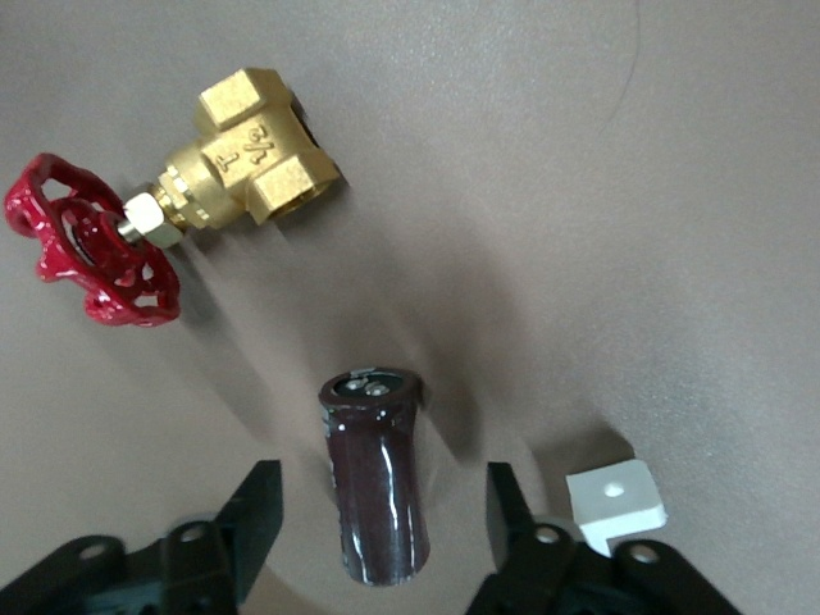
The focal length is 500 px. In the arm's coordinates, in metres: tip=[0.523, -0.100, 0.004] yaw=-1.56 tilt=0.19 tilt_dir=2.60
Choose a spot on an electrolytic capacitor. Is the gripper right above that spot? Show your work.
Electrolytic capacitor: pixel (373, 493)
Spot straight below the gripper: (383, 500)
Offset right in the image ≈ 0.001 m
Offset up in the image ≈ 0.017 m
Image right, in the arm's axes = (cos(yaw), sin(yaw)) = (cos(-1.56), sin(-1.56)) = (0.011, -1.000)
Image up, in the arm's axes = (-sin(yaw), cos(yaw)) = (1.000, 0.011)
Move = offset right · image right + offset up · image up = 0.001 · (0.011, -1.000) + 0.017 · (1.000, 0.011) = (0.017, -0.001) m
Target = tip + move = (0.523, -0.100) + (0.017, -0.001) = (0.540, -0.101) m
Distance to move = √(0.017² + (-0.001)²) = 0.017 m
Lined up (within 0.02 m)? 0.017 < 0.02, so yes
